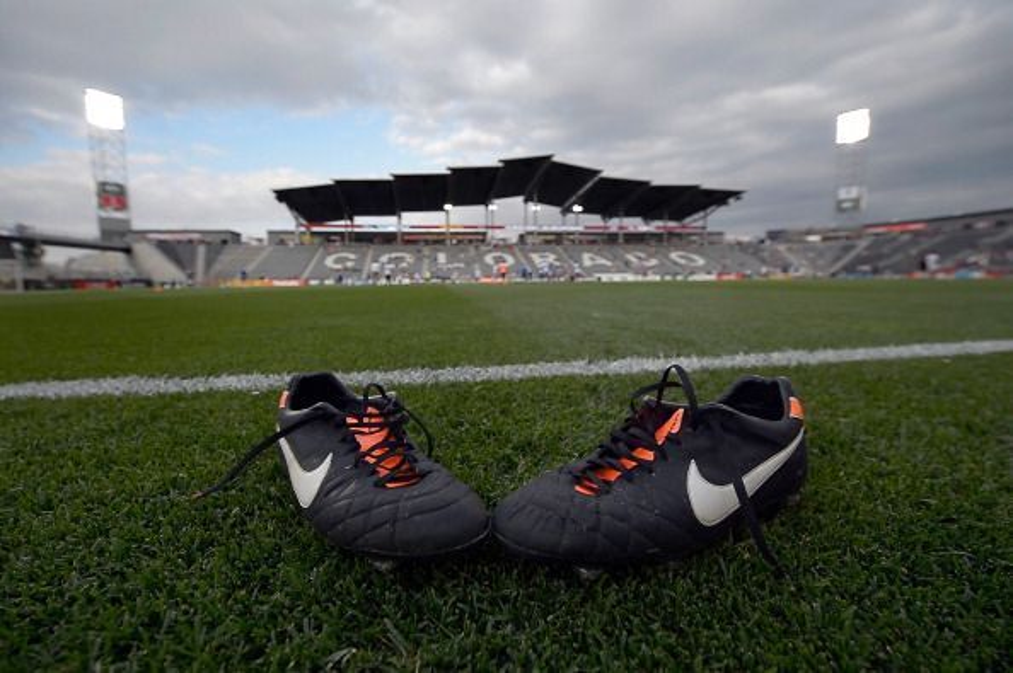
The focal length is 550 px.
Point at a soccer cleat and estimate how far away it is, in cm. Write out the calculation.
Location: (667, 481)
Edges: (503, 542), (800, 426)
Span in the image = √((800 − 503)² + (542 − 426)²) = 319 px
Actual span ≈ 27.0 cm
Depth = focal length × actual span / span in the image = 550 × 27.0 / 319 = 46.6 cm
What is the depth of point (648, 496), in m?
0.46
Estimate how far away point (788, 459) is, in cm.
47.0
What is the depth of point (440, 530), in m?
0.45
